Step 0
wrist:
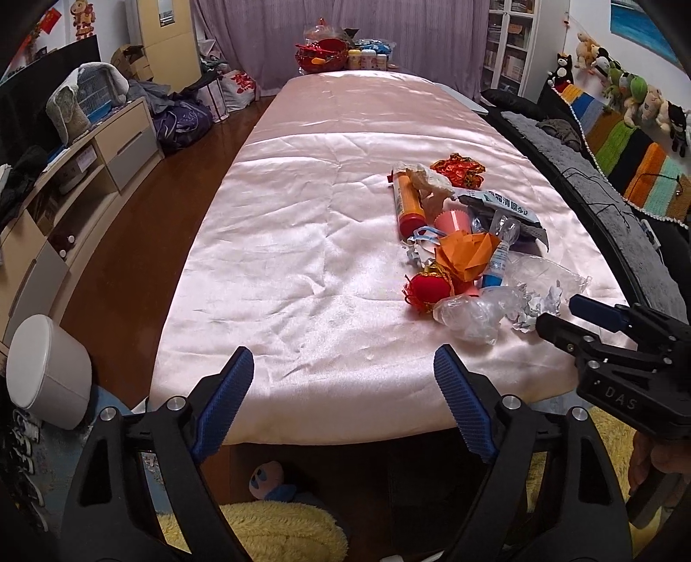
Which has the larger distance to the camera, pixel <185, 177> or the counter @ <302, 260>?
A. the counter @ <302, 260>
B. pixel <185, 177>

B.

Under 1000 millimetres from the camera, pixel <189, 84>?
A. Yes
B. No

B.

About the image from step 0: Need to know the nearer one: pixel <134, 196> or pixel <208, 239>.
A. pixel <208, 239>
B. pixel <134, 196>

A.

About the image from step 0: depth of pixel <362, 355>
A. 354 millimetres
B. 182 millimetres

B.

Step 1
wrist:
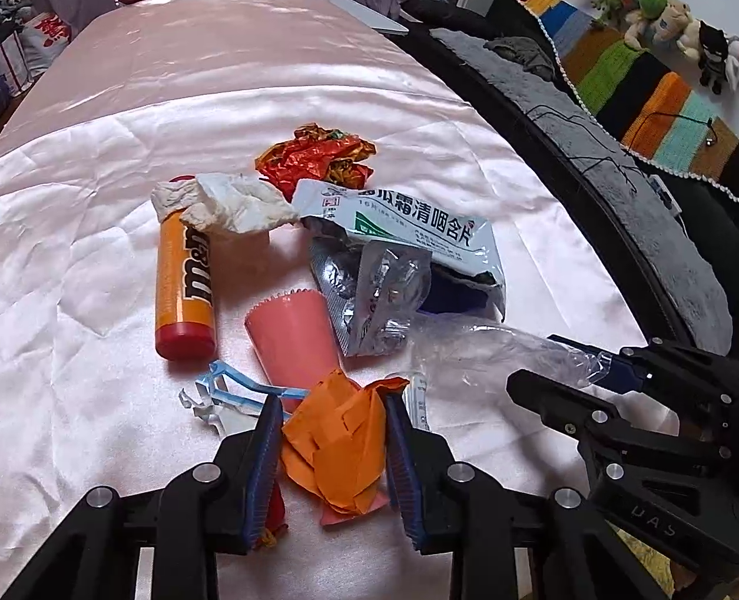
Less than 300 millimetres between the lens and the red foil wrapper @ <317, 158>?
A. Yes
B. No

A.

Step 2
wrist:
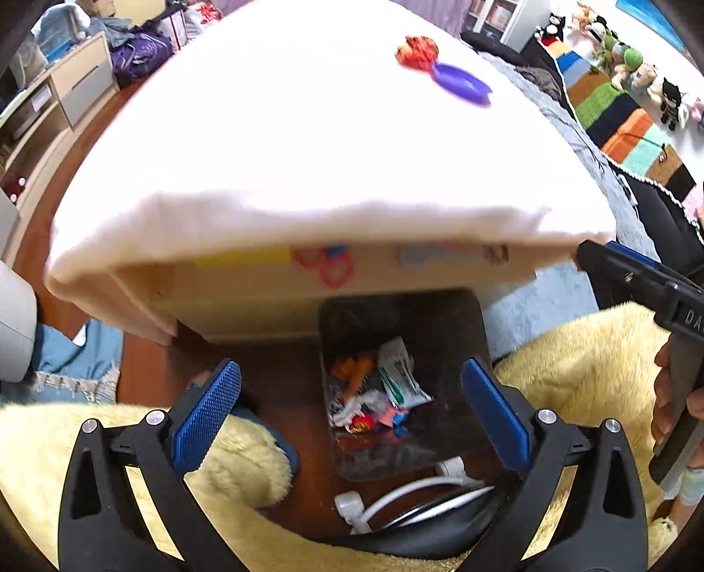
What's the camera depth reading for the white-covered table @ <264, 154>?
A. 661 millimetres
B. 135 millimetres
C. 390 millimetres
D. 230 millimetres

B.

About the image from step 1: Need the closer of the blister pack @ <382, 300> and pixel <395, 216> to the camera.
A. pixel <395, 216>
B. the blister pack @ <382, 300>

B.

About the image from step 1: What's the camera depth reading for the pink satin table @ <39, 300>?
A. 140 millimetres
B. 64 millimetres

A.

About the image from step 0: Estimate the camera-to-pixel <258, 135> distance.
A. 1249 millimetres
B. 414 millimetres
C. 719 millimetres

B.

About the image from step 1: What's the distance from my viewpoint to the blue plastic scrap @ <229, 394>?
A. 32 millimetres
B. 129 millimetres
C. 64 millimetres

B.

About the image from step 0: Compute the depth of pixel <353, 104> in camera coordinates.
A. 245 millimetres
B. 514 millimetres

B.

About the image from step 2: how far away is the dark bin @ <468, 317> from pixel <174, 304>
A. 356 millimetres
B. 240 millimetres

A.

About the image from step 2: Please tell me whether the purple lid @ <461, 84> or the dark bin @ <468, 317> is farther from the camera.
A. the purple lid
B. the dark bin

B.

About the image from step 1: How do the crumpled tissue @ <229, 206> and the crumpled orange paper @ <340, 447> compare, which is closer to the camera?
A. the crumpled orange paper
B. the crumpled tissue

A.

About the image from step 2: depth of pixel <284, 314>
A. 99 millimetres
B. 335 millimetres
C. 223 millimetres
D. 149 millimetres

B.

